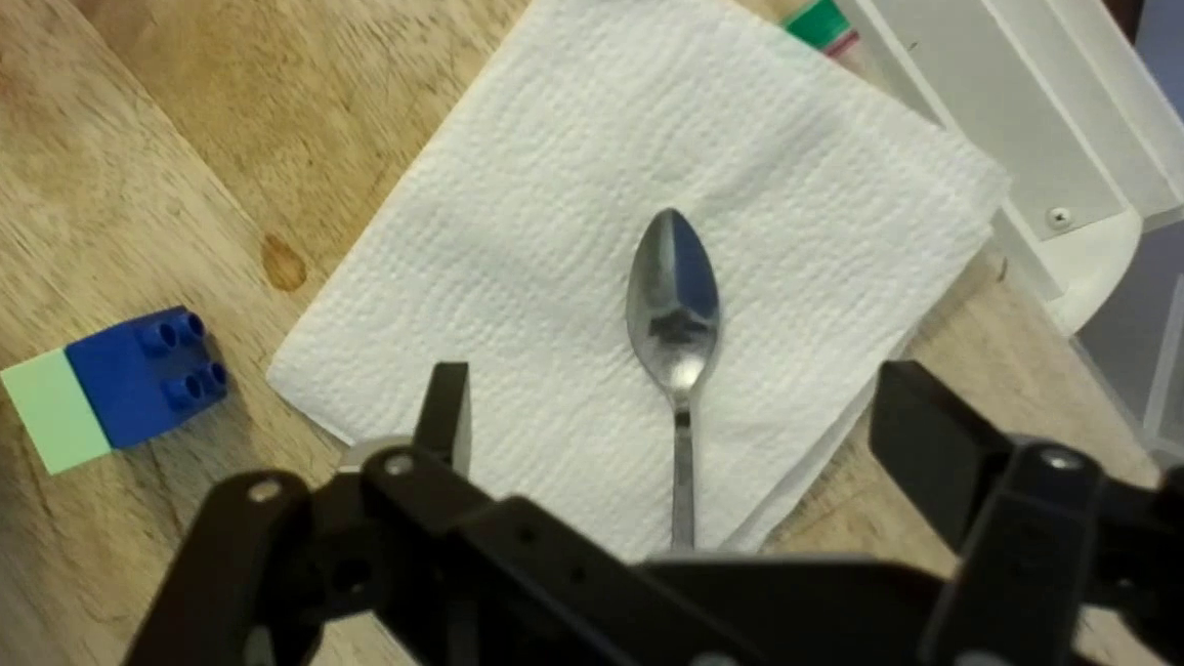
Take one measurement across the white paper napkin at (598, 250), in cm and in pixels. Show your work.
Actual size ≈ 14.8 cm
Endpoints: (435, 134), (849, 428)
Apparent size = √((849 - 435)² + (428 - 134)²) = 508 px
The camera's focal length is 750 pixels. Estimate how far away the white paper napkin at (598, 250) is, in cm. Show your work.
Distance = focal length · actual size / apparent size = 750 · 14.8 / 508 = 21.9 cm
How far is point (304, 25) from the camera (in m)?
0.218
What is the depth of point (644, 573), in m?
0.093
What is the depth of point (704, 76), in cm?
21.0
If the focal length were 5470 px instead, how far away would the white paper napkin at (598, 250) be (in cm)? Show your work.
Distance = focal length · actual size / apparent size = 5470 · 14.8 / 508 = 159.4 cm
